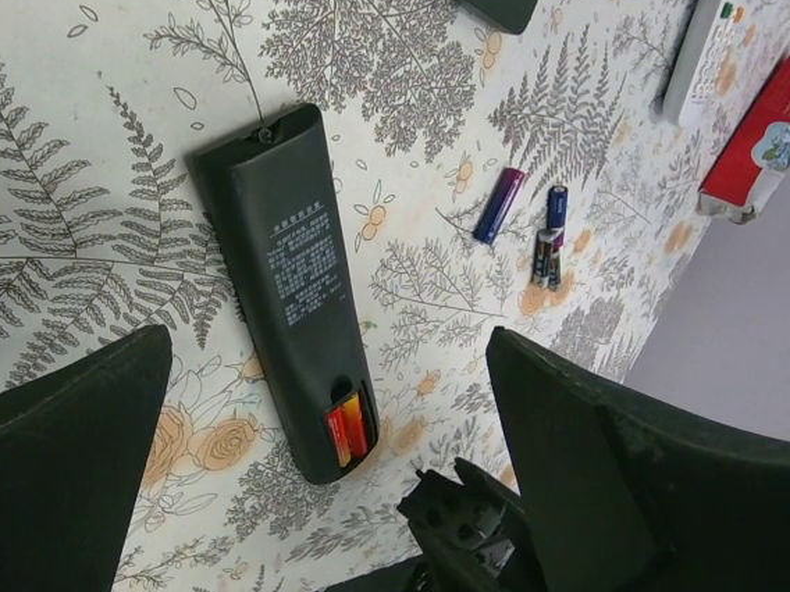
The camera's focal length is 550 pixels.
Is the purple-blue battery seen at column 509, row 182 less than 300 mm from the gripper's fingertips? yes
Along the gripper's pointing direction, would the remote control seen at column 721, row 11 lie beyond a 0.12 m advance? yes
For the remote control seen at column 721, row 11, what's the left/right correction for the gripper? The arm's lateral step to align the jaws with the remote control seen at column 721, row 11 is 0.254 m to the right.
